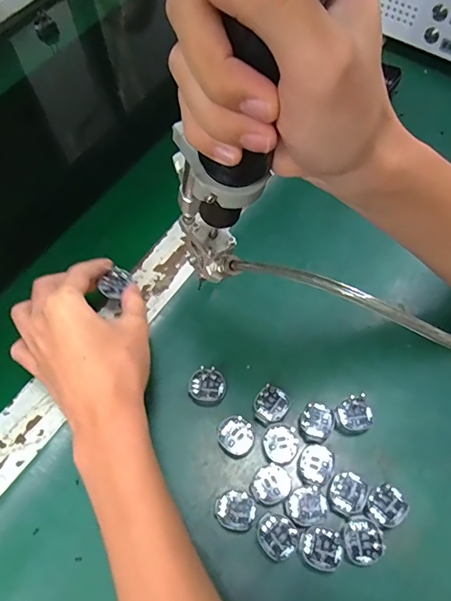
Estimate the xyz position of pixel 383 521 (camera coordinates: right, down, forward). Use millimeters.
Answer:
(105, 148, 300)

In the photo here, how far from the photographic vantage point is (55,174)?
0.740 meters

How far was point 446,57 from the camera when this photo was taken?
1.696 feet

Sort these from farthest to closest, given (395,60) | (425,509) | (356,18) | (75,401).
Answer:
(395,60) > (425,509) > (75,401) > (356,18)

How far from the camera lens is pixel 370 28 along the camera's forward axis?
0.482 ft

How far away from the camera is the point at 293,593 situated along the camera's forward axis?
284 millimetres

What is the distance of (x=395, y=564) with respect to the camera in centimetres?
29.6

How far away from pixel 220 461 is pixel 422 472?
146 mm

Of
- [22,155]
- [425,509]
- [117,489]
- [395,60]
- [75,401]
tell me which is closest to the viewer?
[117,489]

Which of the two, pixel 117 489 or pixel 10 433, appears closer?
pixel 117 489

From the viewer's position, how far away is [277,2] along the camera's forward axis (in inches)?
4.56

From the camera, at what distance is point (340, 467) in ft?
1.049

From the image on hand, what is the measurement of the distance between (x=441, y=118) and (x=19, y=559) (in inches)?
24.11

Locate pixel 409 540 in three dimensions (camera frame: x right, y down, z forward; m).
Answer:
(0.125, 0.162, 0.303)

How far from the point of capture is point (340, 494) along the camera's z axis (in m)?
0.310

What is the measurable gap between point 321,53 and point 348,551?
0.957 ft

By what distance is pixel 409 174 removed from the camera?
0.652ft

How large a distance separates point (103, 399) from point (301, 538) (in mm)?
160

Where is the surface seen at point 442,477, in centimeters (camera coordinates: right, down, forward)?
(15.6, 12.7, 32.2)

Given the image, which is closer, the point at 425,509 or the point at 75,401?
the point at 75,401

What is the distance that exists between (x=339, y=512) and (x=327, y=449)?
0.136 ft

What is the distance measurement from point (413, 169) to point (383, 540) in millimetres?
241

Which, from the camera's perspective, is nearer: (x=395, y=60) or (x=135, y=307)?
(x=135, y=307)
